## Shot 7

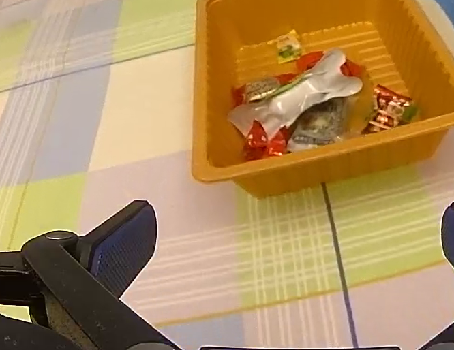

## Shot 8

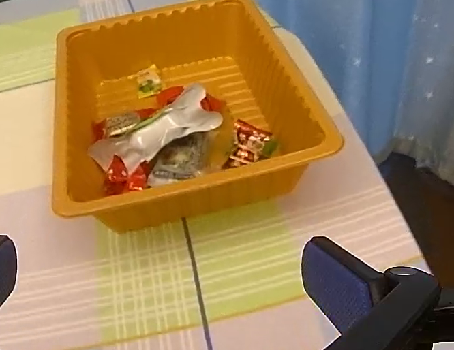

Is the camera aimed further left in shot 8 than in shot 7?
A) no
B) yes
A
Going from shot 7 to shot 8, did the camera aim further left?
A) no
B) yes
A
